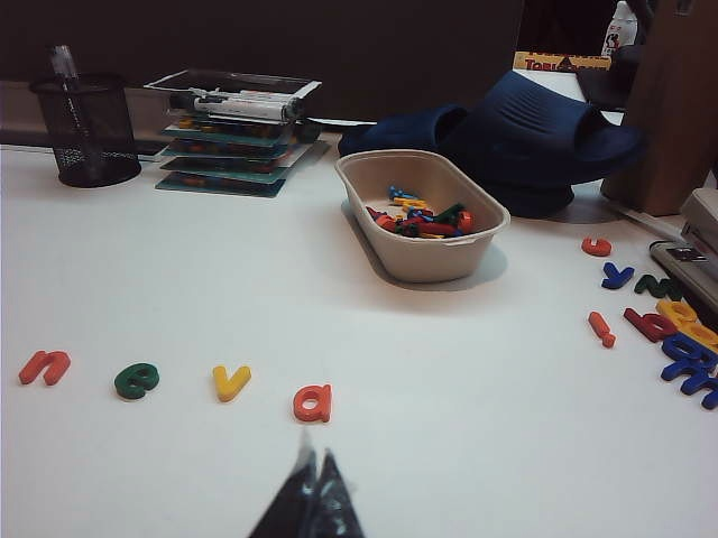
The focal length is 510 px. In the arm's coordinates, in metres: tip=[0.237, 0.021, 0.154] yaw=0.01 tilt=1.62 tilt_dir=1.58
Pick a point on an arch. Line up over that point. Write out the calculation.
Arch: pixel (44, 362)
Spot straight below the gripper: below the picture
Gap right in the picture ~ -0.189 m
Gap up in the picture ~ 0.177 m
Picture right, in the arm's axes = (cos(yaw), sin(yaw)) = (cos(0.01), sin(0.01)) = (1.000, 0.010)
Picture up, in the arm's axes = (-sin(yaw), cos(yaw)) = (-0.010, 1.000)
Move = gap right * picture right + gap up * picture up = -0.189 * (1.000, 0.010) + 0.177 * (-0.010, 1.000) = (-0.191, 0.175) m
Goal = tip + move = (0.237, 0.021) + (-0.191, 0.175) = (0.046, 0.196) m
Distance to move = sqrt((-0.191)**2 + 0.175**2) = 0.259 m
Lined up to begin with (within 0.02 m)? 0.259 >= 0.02, so no
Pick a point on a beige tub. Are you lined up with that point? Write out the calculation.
Beige tub: pixel (422, 219)
Spot straight below the gripper: below the picture
Gap right in the picture ~ 0.052 m
Gap up in the picture ~ 0.340 m
Picture right, in the arm's axes = (cos(yaw), sin(yaw)) = (cos(0.01), sin(0.01)) = (1.000, 0.010)
Picture up, in the arm's axes = (-sin(yaw), cos(yaw)) = (-0.010, 1.000)
Move = gap right * picture right + gap up * picture up = 0.052 * (1.000, 0.010) + 0.340 * (-0.010, 1.000) = (0.049, 0.341) m
Goal = tip + move = (0.237, 0.021) + (0.049, 0.341) = (0.286, 0.362) m
Distance to move = sqrt(0.049**2 + 0.341**2) = 0.345 m
Lined up (within 0.02 m)? 0.345 >= 0.02, so no
